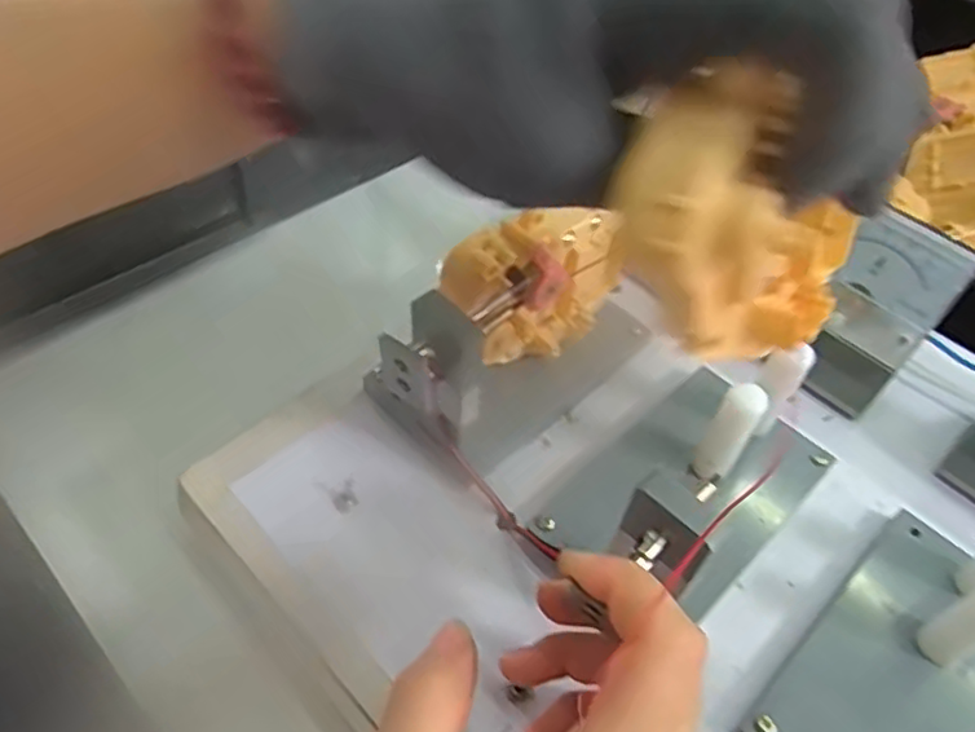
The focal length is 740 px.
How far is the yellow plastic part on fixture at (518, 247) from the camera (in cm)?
31.3
